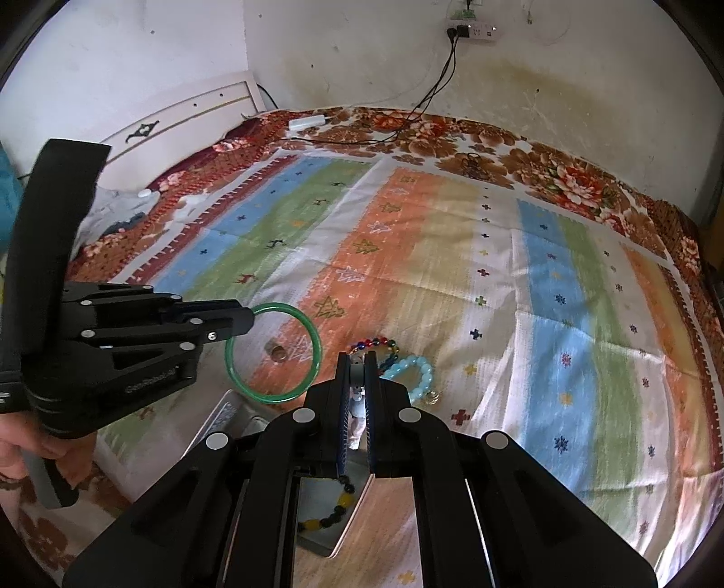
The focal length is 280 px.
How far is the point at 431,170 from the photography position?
0.657 m

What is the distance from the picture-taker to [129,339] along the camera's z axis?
87mm

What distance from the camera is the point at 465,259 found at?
421 millimetres

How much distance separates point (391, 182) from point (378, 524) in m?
0.622

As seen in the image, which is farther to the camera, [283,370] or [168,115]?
[168,115]

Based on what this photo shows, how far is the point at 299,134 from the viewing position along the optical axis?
86.2cm

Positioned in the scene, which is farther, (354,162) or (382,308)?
(354,162)

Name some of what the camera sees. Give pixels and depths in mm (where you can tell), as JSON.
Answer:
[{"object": "small ring", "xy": [277, 352]}, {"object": "white headboard", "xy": [181, 118], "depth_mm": 728}, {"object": "multicoloured bead bracelet", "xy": [373, 344]}]

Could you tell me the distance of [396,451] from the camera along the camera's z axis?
67mm

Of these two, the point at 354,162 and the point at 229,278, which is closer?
the point at 229,278

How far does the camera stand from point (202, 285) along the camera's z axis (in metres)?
0.386

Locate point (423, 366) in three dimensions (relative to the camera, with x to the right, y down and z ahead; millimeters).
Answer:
(70, 79, 301)

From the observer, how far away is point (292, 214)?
51.4 cm

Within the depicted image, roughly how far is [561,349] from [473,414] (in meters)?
0.166

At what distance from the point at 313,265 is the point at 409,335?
182mm

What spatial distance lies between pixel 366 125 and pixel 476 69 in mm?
454

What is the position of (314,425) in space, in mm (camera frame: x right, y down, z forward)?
(-13, 37, 73)

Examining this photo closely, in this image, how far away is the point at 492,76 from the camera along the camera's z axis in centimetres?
63.1
